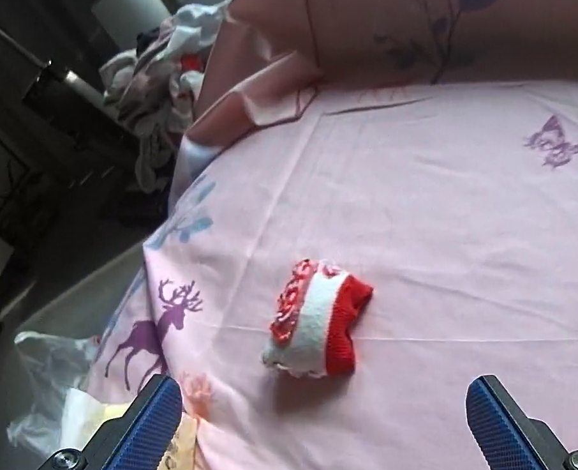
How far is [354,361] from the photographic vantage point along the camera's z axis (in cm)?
21.4

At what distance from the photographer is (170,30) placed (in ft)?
1.61

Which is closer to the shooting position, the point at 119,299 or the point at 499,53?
the point at 499,53

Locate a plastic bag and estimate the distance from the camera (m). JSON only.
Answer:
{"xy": [50, 377], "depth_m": 0.707}

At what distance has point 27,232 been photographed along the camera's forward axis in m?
1.76

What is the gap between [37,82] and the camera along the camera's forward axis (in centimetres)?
91.2

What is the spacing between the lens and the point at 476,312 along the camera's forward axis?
202mm

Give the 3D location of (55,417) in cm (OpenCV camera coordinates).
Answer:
(-50.2, 36.4, 65.8)

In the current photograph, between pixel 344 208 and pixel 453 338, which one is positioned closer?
pixel 453 338

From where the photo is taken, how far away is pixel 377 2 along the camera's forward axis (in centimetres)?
37.6

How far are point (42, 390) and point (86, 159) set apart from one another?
1491 mm

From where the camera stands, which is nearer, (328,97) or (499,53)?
(499,53)

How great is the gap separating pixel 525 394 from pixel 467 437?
3.7 cm

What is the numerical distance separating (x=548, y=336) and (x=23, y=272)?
214.2cm

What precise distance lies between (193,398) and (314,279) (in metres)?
0.12

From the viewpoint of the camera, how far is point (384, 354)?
215 mm

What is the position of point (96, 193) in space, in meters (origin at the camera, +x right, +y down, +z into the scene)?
(-0.938, -0.217, 1.748)

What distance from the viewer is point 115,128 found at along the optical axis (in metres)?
1.13
